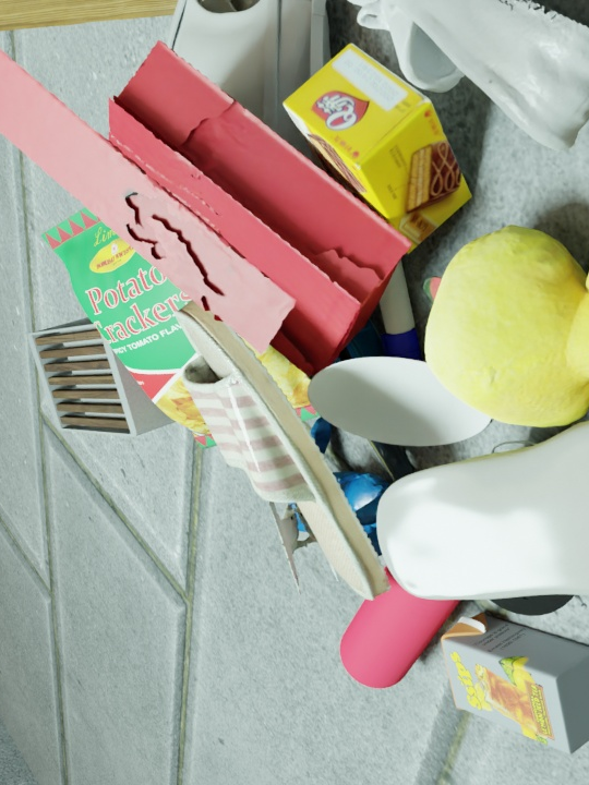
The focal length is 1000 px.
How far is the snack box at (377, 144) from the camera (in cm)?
65.3
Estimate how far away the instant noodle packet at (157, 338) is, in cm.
88.7
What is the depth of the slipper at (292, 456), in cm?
73.0
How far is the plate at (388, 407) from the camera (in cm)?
72.7
